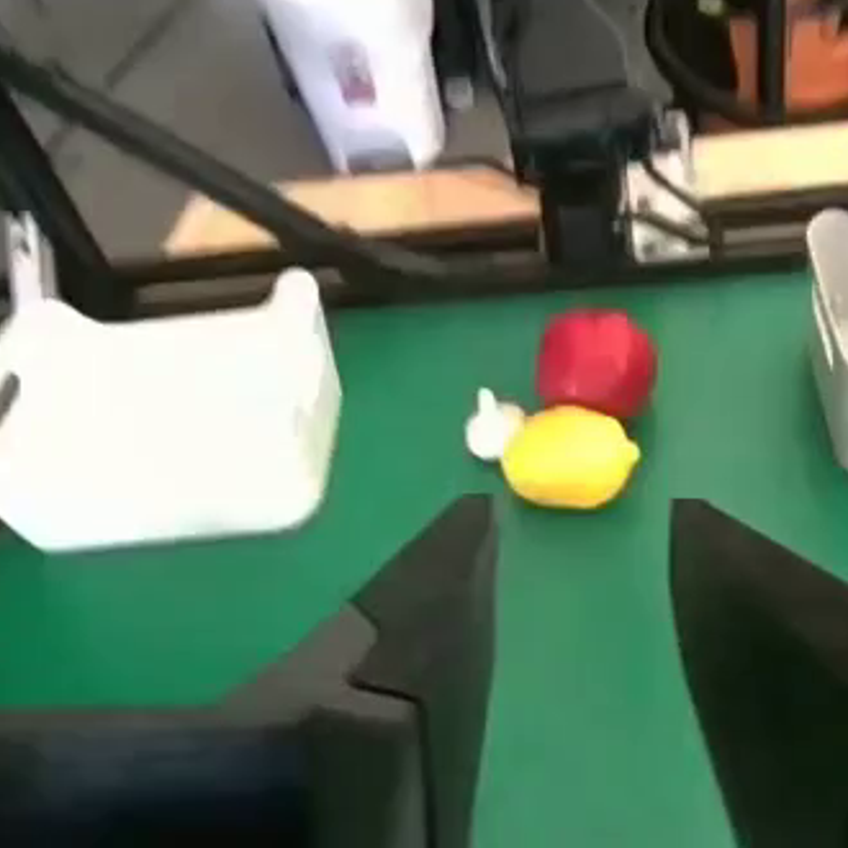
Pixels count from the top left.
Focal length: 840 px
Prompt: Checking alignment with the red fruit at pixel (597, 358): does the arm go left or right? Use a full sentence.
Response: Compared with the jaws, the red fruit at pixel (597, 358) is off to the right.

Prompt: Fingertips: closer than 20 cm to the yellow fruit at pixel (569, 458)? Yes or no?
Response: No

Prompt: What's the remaining forward stroke to the red fruit at pixel (597, 358)? Report lengths in centimeters. Use a full sentence.
Response: The forward distance from the fingertips along the gripper's pointing direction to the red fruit at pixel (597, 358) is 32.5 cm.

